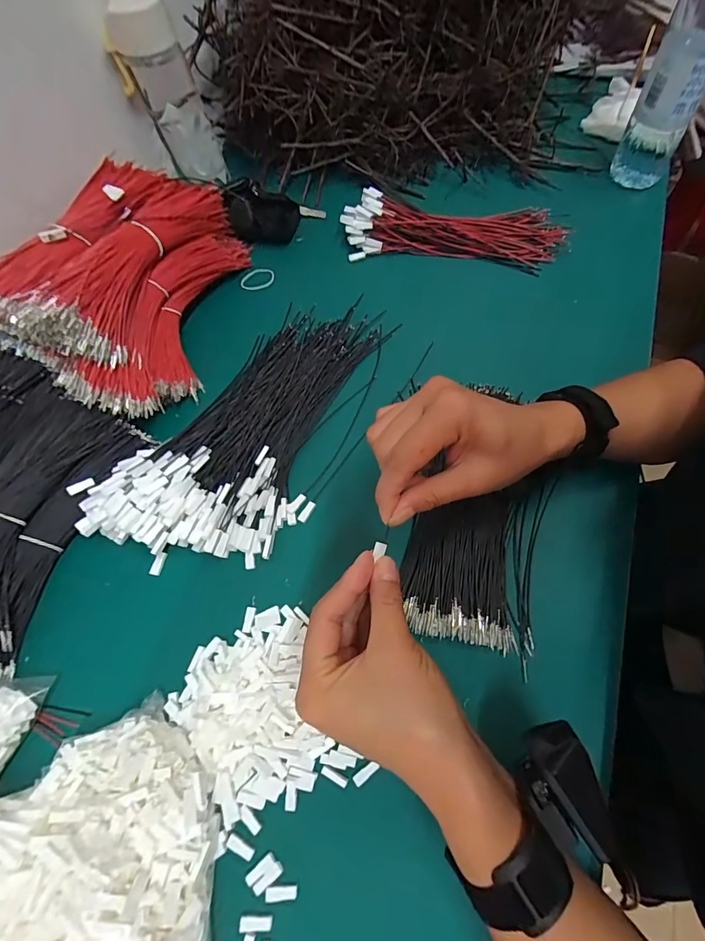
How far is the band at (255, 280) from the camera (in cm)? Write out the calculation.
Edges: (240, 282), (275, 277)
Actual size ≈ 4.1 cm
Apparent size = sqrt((275 - 240)^2 + (282 - 277)^2) = 35 px
Focal length ≈ 430 px
Depth = focal length * actual size / apparent size = 430 * 4.1 / 35 = 50.4 cm
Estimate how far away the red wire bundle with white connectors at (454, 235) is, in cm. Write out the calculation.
Edges: (340, 221), (569, 233)
Actual size ≈ 26.7 cm
Apparent size = sqrt((569 - 340)^2 + (233 - 221)^2) = 229 px
Depth = focal length * actual size / apparent size = 430 * 26.7 / 229 = 50.1 cm
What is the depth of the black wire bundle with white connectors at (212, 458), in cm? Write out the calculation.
Edges: (114, 542), (392, 332)
Actual size ≈ 32.6 cm
Apparent size = sqrt((392 - 114)^2 + (542 - 332)^2) = 348 px
Depth = focal length * actual size / apparent size = 430 * 32.6 / 348 = 40.3 cm
